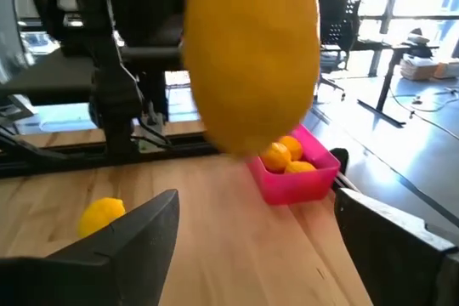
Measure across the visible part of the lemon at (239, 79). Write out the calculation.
Real size ≈ 4.9 cm
Opposite edges: (190, 79), (317, 79)
Apparent size = 317 - 190 = 127 px
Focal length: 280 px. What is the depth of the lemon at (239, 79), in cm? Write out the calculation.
Depth = focal length × real size / apparent size = 280 × 4.9 / 127 = 10.8 cm
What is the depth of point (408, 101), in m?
3.487
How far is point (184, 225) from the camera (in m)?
0.408
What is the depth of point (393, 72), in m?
3.003
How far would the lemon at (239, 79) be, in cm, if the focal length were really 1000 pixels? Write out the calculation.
Depth = focal length × real size / apparent size = 1000 × 4.9 / 127 = 38.6 cm
